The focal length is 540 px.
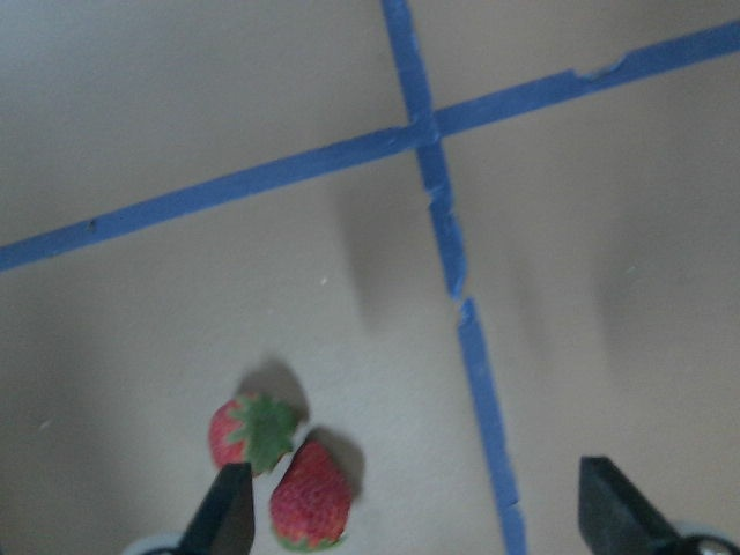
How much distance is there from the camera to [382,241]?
203mm

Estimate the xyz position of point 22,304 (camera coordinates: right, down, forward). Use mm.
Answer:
(-148, 11, 227)

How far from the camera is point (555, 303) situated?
0.198 metres

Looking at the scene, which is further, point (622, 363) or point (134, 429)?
point (134, 429)

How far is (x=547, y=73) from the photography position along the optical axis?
0.186 meters

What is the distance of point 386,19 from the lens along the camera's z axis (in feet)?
0.621

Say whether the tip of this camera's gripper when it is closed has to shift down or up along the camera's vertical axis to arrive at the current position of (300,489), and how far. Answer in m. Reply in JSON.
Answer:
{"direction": "down", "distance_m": 0.021}

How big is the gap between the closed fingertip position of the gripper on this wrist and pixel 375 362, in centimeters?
5.7

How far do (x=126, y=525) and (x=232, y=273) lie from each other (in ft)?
0.417

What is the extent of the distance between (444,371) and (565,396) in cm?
4.6

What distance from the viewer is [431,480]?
0.216m

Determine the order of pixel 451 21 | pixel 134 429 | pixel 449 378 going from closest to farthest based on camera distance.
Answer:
pixel 451 21 → pixel 449 378 → pixel 134 429

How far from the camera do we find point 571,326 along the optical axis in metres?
0.199

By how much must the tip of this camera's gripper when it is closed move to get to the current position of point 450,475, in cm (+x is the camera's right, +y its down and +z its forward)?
(1.9, 2.1, 5.4)

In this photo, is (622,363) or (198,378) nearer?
(622,363)

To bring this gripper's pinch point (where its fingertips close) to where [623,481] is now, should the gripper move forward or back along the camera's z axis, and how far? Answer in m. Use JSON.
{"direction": "back", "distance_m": 0.032}

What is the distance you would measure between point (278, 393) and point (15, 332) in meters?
0.118

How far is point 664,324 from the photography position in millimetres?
194

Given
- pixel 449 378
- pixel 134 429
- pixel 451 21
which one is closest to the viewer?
pixel 451 21

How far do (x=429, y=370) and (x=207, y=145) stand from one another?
122 millimetres

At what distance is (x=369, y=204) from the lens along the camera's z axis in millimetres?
201

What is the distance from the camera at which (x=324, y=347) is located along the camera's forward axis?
0.697 ft

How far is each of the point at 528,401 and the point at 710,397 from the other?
0.065 meters

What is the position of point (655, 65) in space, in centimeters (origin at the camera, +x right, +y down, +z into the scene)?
(9.6, -7.2, 18.1)

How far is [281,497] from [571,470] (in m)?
0.112

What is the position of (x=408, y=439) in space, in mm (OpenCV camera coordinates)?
(15, 64, 214)

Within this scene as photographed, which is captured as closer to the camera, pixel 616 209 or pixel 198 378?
pixel 616 209
